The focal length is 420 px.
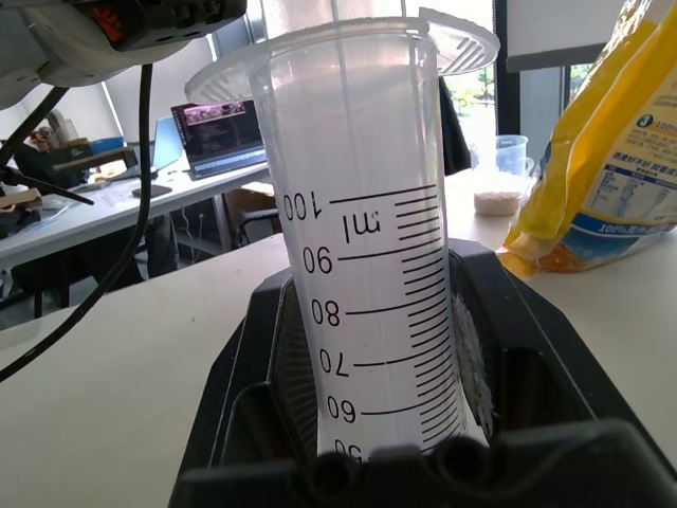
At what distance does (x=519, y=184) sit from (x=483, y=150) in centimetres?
6.3

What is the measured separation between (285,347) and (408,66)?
0.174ft

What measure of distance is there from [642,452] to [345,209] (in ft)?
0.175

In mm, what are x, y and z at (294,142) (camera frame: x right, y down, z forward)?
(-7, -20, 74)

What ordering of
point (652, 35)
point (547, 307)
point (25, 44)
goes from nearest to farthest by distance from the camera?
point (547, 307), point (25, 44), point (652, 35)

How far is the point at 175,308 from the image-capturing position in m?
0.409

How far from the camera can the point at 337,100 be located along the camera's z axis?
71mm

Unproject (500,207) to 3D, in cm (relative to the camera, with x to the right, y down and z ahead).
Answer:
(20.7, -5.7, 52.0)

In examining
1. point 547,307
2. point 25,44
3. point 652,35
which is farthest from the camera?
point 652,35

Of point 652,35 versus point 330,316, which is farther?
point 652,35

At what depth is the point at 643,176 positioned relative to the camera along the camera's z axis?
1.018 ft

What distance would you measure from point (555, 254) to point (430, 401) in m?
0.341

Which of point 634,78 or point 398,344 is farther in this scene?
point 634,78

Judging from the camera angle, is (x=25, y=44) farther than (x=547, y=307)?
Yes

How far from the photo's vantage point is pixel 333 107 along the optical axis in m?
0.071

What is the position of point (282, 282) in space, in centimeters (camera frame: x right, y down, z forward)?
(-1.0, 0.6, 8.6)

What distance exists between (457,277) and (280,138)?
43 millimetres

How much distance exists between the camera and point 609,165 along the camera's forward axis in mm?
315

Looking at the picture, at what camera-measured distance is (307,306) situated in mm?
81

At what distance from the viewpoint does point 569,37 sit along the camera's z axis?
2.266 feet

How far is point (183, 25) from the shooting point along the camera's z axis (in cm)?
14.1

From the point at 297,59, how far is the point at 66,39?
0.137 metres

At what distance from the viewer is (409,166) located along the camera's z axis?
7.3cm
